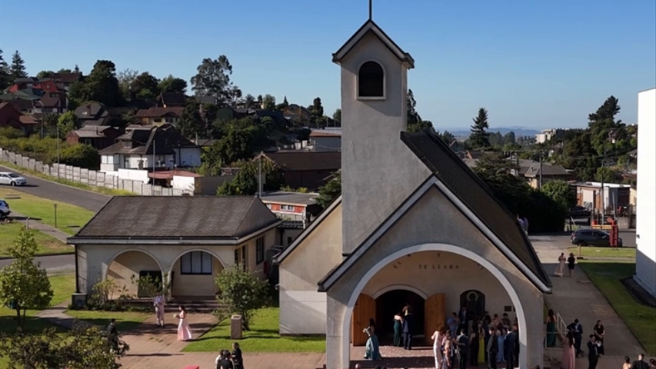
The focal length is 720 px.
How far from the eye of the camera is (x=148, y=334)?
28641 mm

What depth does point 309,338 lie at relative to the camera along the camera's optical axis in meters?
27.3

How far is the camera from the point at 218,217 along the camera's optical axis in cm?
3516

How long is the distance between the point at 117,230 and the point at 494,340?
1975 cm

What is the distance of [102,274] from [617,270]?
1042 inches

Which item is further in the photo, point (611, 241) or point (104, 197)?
point (104, 197)

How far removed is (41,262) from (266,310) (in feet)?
59.1

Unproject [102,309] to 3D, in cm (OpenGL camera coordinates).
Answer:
(-1028, -570, -3306)

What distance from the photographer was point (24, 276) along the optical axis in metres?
28.3

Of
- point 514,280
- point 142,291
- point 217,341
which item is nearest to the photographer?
point 514,280

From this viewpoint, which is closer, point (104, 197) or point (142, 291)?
point (142, 291)

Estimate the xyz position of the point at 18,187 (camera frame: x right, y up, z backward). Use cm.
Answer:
(-3098, -27, -7244)

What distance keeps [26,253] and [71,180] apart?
5320 centimetres

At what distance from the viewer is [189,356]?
81.8ft

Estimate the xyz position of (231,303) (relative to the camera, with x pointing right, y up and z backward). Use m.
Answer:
(-3.69, -4.56, -27.81)

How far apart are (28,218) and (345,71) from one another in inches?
1487

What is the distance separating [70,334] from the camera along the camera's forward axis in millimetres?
16375

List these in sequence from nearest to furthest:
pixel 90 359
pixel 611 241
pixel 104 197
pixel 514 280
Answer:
pixel 90 359, pixel 514 280, pixel 611 241, pixel 104 197

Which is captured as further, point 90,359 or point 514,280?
point 514,280

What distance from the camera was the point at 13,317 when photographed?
102 feet

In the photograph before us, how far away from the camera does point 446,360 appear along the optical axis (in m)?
21.2

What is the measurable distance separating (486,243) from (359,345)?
20.3 ft

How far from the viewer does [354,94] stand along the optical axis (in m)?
24.6
